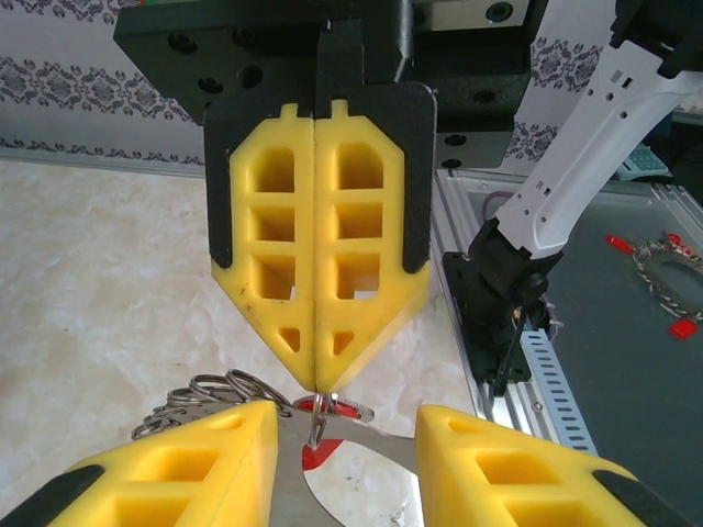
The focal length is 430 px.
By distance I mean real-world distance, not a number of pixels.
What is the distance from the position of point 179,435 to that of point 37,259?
550mm

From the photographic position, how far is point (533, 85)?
0.671m

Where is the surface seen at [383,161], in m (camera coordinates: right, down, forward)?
(0.008, -0.022, 0.092)

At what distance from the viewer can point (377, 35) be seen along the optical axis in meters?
0.093

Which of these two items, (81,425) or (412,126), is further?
(81,425)

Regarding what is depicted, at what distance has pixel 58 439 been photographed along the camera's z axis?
38.8 cm

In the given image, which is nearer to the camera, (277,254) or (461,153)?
(277,254)

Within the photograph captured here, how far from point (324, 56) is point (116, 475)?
0.088 metres

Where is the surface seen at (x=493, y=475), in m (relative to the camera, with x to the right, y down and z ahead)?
(0.025, 0.035, 0.073)

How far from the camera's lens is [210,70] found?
11.2 cm

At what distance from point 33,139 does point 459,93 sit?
2.597 ft

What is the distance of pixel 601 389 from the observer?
52.1 cm

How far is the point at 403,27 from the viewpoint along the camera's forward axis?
0.304 feet

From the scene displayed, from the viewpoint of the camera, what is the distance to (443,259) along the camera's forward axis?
0.617m

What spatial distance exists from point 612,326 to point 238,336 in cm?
50.1

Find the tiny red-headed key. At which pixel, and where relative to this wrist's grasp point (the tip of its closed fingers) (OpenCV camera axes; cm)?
(343, 410), offset (-0.1, 0.6, 2.8)

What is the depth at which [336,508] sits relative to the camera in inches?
15.30

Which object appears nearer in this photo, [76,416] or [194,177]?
[76,416]
